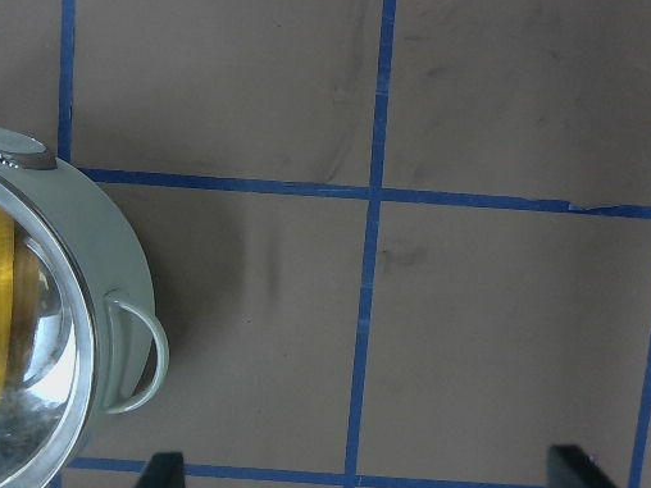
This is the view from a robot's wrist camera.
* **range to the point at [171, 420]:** 0.49 meters
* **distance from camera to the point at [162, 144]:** 0.46 meters
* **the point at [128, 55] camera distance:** 0.45 meters
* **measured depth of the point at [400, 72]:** 0.45 meters
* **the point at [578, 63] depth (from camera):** 0.45 meters
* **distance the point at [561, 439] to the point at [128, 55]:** 0.46 meters
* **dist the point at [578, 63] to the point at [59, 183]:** 0.38 meters
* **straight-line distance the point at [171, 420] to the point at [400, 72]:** 0.33 meters
